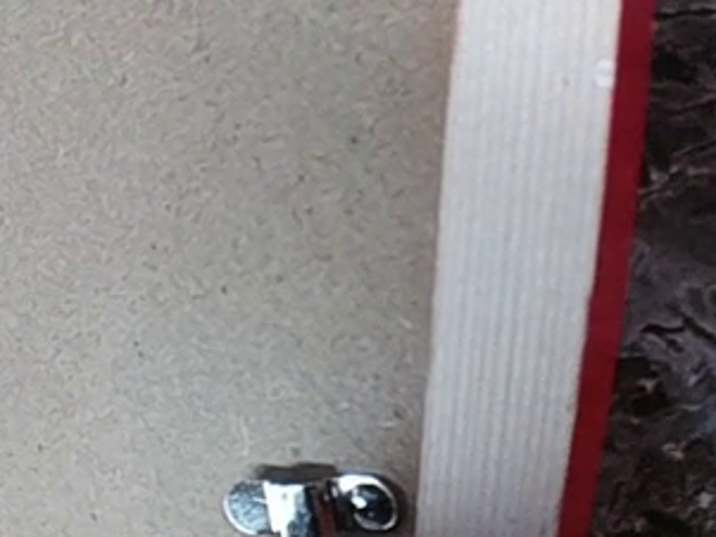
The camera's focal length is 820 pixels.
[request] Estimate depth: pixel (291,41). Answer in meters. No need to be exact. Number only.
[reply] 0.09
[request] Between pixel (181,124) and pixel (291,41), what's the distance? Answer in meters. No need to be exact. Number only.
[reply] 0.02
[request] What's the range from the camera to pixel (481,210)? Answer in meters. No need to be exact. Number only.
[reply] 0.07
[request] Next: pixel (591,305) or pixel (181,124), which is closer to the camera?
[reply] pixel (591,305)
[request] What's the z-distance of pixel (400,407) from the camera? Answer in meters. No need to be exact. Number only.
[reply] 0.09
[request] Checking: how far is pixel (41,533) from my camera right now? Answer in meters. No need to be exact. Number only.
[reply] 0.13
